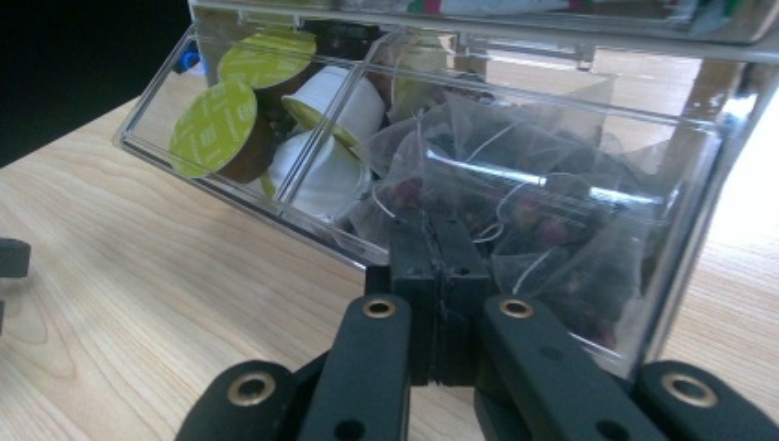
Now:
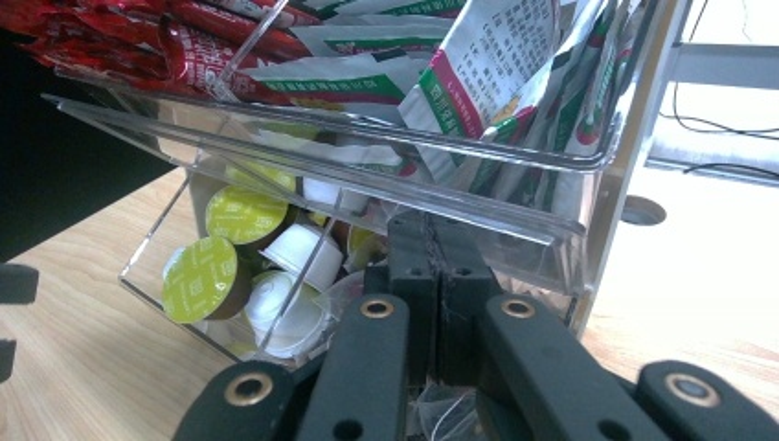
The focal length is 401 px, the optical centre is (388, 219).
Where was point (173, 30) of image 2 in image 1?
out of view
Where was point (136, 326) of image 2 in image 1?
[153, 216]
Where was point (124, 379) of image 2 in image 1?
[140, 265]
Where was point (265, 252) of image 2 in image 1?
[292, 96]
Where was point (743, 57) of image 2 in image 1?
out of view
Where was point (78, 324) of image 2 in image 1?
[91, 215]
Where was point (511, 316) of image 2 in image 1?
on the gripper
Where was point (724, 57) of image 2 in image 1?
out of view
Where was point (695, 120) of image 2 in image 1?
hidden
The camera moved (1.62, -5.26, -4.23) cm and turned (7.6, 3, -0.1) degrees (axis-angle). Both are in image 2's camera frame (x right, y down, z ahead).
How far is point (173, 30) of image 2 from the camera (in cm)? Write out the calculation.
Match in image 1: out of view, so can't triangulate
Depth by eye ≈ 14.1 cm
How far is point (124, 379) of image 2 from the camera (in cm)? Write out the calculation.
Match in image 1: (140, 265)
Lens distortion: small
Without the rotation = (140, 265) rotated by (-7.6, -3, 0.1) degrees = (103, 322)
Disparity in y = 322 - 379 = -57 px
Pixels from centre = 322 - 219 = 103 px
Depth = (focal length * move down - pixels from centre * move ahead) / disparity = (401 * (-5.26) - 103 * (-4.23)) / (-57) = (-2109.26 - (-435.69)) / (-57) = -1673.57 / (-57) = 29.4 cm
